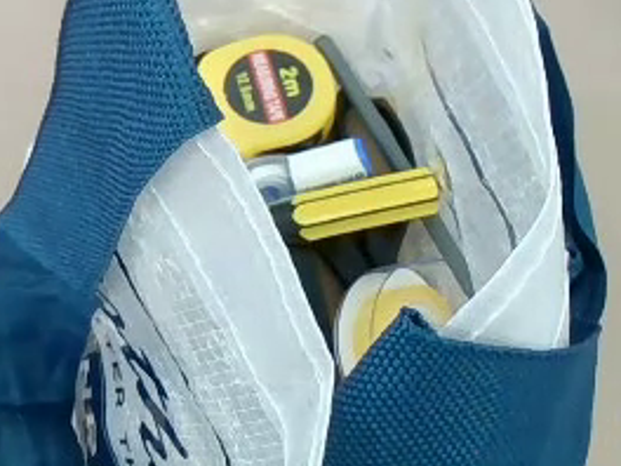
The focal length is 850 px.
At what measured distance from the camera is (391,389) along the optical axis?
126 mm

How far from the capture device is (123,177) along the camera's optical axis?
5.56 inches

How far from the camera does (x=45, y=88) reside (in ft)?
1.339

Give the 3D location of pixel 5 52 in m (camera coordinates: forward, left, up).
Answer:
(0.409, 0.151, 0.095)

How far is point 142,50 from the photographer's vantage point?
131 mm

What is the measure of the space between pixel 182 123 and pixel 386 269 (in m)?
0.257

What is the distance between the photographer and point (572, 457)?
0.481ft

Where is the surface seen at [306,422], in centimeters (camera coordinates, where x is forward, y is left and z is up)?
(13.4, 0.1, -3.0)

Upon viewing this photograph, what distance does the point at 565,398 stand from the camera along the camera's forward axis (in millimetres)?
138

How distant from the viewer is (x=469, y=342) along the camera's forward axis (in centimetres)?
12.5

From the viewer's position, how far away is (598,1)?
437 mm

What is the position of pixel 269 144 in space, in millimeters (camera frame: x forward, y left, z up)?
(367, 17, 38)

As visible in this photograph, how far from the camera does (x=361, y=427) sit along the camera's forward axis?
13.0 cm
